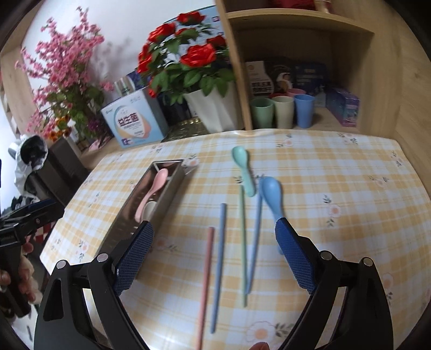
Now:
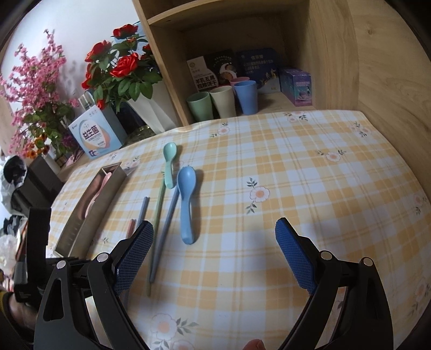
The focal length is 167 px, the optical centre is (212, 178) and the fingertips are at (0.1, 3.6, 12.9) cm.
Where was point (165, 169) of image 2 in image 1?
[241, 175]
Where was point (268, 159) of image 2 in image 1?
[335, 179]
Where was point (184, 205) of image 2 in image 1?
[275, 216]
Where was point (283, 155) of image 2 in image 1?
[346, 176]
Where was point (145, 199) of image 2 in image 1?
[222, 205]
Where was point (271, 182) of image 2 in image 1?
[341, 201]
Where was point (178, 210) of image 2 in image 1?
[267, 220]
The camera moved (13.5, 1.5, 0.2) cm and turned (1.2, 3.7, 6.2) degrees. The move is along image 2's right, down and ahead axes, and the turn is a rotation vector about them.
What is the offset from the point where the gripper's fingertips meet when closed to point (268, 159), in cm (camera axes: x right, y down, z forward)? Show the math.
In image 1: (335, 179)
Lens distortion: too large to triangulate
Depth ≈ 29.4 cm
Right of the camera ≈ 10.2 cm
Down from the camera ≈ -3.5 cm
From the fingertips = (right, down, depth) − fingertips = (10.2, -3.5, 29.4) − (0.1, 3.6, 12.9) = (10.1, -7.1, 16.5) cm
Between the fingers? no
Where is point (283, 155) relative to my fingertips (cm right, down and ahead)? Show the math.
In image 1: (346, 176)
Lens distortion: too large to triangulate
Depth ≈ 29.1 cm
Right of the camera ≈ 13.3 cm
Down from the camera ≈ -4.4 cm
From the fingertips = (right, down, depth) − fingertips = (13.3, -4.4, 29.1) − (0.1, 3.6, 12.9) = (13.2, -8.0, 16.2) cm
Between the fingers? no
